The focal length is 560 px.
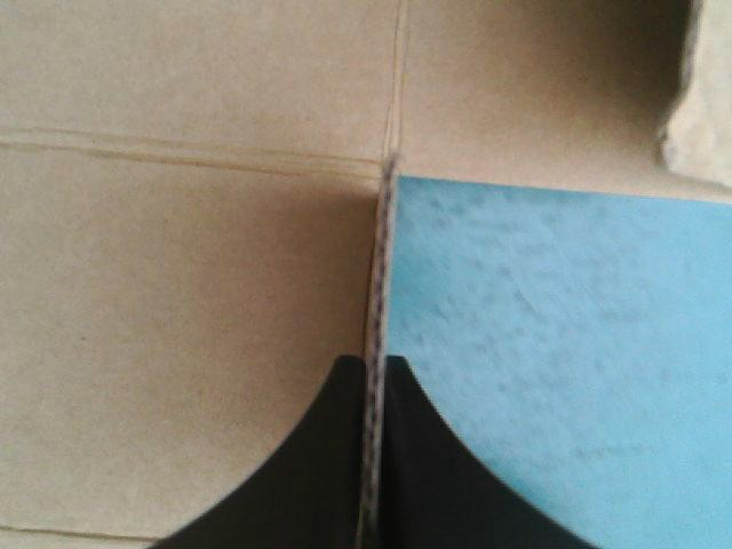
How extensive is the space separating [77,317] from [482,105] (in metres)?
0.141

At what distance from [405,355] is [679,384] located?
9.9cm

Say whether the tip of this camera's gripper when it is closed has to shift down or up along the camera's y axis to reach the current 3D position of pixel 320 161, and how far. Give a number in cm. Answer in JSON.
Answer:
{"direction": "up", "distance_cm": 5.9}

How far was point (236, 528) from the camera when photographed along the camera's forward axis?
62 millimetres

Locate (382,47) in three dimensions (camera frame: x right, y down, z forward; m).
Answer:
(0.006, -0.061, 0.173)

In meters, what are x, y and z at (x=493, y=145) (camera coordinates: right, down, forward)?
(0.042, -0.033, 0.183)

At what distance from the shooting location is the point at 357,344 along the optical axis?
0.184 meters

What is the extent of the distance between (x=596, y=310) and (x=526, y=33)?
0.093 m

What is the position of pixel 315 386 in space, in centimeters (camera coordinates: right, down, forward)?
(-1.6, 4.5, 18.3)

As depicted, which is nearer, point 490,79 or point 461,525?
point 461,525

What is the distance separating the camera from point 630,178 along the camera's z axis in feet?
0.626

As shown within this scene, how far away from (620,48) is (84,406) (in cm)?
20.4

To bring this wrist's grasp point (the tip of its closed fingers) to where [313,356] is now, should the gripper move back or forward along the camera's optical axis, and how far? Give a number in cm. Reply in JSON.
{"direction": "forward", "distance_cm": 6.0}

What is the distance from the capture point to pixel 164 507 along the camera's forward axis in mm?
183

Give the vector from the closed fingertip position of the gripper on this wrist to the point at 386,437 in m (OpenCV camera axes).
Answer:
(0.002, -0.002, -0.031)

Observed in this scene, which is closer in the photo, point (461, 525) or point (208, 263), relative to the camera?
point (461, 525)

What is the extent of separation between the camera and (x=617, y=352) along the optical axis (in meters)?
0.194

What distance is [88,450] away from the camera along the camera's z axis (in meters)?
0.177

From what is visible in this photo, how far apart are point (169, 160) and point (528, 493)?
0.527 feet

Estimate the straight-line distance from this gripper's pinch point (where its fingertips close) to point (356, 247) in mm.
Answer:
66

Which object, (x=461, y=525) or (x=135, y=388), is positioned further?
(x=135, y=388)

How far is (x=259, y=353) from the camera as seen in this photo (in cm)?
18.0

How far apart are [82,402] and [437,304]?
11.4 cm

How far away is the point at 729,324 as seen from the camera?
19.8 centimetres

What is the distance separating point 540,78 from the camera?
0.597ft
